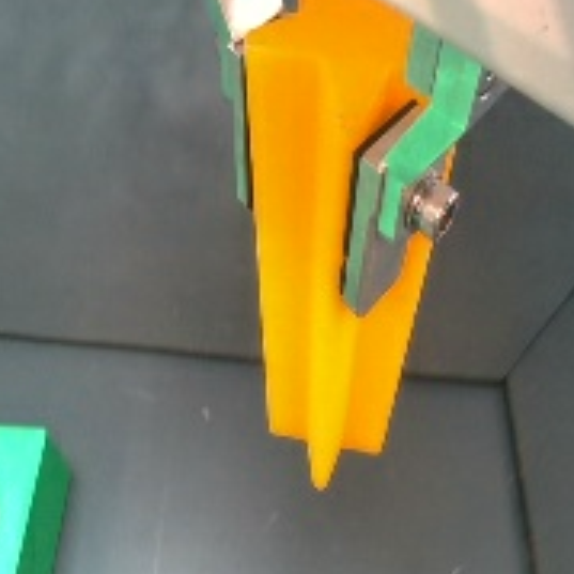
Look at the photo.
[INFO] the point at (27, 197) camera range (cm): 37
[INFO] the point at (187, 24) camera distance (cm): 35
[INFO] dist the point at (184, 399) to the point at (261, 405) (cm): 6
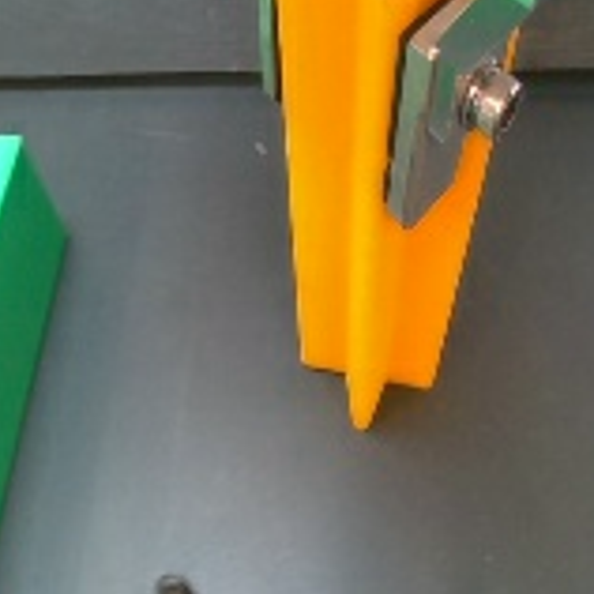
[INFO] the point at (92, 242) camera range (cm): 28
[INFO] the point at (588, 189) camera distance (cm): 27
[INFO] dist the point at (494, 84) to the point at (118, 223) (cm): 21
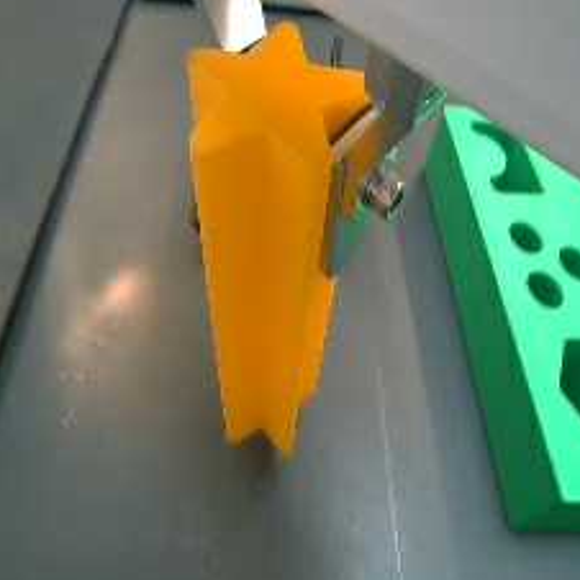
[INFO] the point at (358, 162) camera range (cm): 12
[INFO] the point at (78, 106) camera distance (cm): 35
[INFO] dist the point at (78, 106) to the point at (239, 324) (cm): 28
